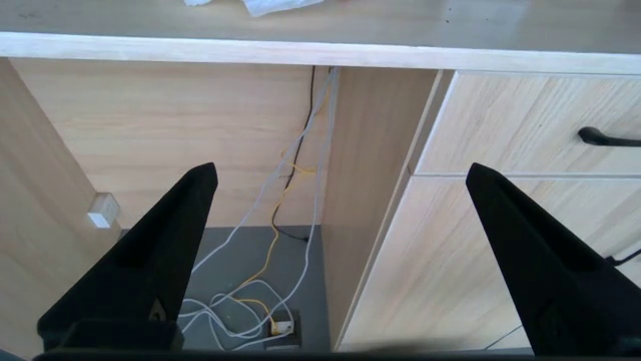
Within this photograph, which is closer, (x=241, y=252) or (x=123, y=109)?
(x=123, y=109)

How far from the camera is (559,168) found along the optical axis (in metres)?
0.412

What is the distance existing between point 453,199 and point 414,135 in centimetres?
11.0

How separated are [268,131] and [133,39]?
64.6 cm

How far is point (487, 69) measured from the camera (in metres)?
0.282

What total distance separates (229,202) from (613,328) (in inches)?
43.09

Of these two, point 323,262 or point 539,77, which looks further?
point 323,262

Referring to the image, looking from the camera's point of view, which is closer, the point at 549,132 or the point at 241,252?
the point at 549,132

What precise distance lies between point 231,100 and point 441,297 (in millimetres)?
647

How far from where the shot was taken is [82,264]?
96.3cm

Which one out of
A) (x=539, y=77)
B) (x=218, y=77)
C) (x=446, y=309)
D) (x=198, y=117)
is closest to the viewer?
(x=539, y=77)

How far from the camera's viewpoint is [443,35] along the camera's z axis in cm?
27.1

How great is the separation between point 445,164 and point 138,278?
356 millimetres

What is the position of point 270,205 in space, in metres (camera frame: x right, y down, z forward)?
(-0.171, 0.047, 1.117)

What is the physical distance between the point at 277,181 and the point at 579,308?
979 millimetres

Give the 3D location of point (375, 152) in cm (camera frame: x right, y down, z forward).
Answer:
(8.1, -5.8, 49.3)

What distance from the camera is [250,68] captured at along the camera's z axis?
753 millimetres

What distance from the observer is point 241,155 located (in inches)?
37.45

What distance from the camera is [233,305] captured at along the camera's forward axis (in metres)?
1.038

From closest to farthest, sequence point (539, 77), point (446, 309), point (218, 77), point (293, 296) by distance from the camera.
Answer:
1. point (539, 77)
2. point (446, 309)
3. point (218, 77)
4. point (293, 296)

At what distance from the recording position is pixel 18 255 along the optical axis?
744mm

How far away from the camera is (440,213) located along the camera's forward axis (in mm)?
424

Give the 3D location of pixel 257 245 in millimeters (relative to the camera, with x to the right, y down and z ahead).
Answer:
(-221, 188, 1150)
